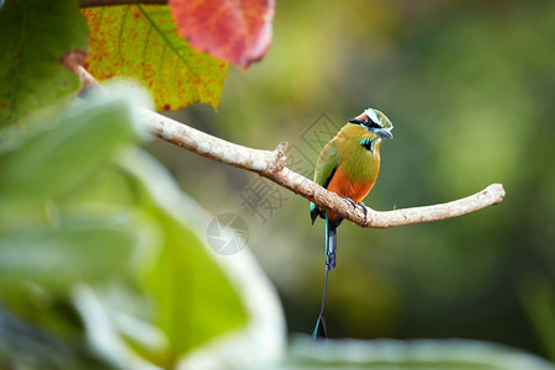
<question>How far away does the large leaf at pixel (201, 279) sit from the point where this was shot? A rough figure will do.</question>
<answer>109 cm</answer>
